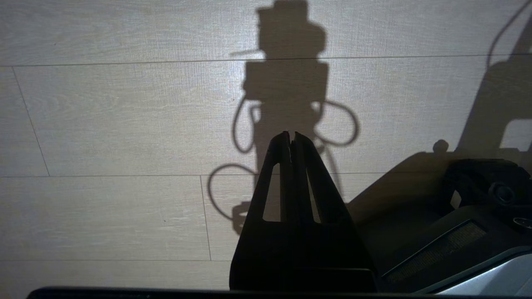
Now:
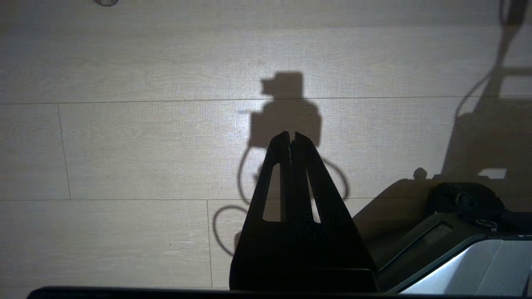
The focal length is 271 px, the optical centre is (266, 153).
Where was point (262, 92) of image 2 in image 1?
[259, 48]
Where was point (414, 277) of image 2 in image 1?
[435, 285]
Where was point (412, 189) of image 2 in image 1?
[430, 163]
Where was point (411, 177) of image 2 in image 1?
[430, 150]
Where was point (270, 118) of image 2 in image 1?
[270, 82]
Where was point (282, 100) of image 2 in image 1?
[284, 61]
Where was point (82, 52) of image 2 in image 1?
out of view
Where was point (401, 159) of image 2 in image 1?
[421, 130]
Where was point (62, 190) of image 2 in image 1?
[38, 166]
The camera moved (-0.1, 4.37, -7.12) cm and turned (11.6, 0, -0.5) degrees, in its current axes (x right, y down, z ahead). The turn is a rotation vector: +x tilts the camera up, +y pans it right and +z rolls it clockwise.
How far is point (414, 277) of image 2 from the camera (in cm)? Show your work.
In image 1: (435, 285)
Lens distortion: small
Without the rotation = (435, 285) rotated by (-11.6, 0, 0.5) degrees = (456, 363)
Parallax in y = 363 − 277 = 86 px
Pixels from centre = 363 − 153 = 210 px
Depth = (focal length × move down − pixels from centre × move ahead) / parallax = (271 × 4.37 − 210 × (-7.12)) / 86 = (1184.27 − (-1495.2)) / 86 = 2679.47 / 86 = 31.2 cm
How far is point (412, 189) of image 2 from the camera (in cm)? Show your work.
In image 1: (430, 163)
Lens distortion: small
Without the rotation = (430, 163) rotated by (-11.6, 0, 0.5) degrees = (434, 221)
Parallax in y = 221 − 189 = 32 px
Pixels from centre = 221 − 153 = 68 px
Depth = (focal length × move down − pixels from centre × move ahead) / parallax = (271 × 4.37 − 68 × (-7.12)) / 32 = (1184.27 − (-484.16)) / 32 = 1668.43 / 32 = 52.1 cm
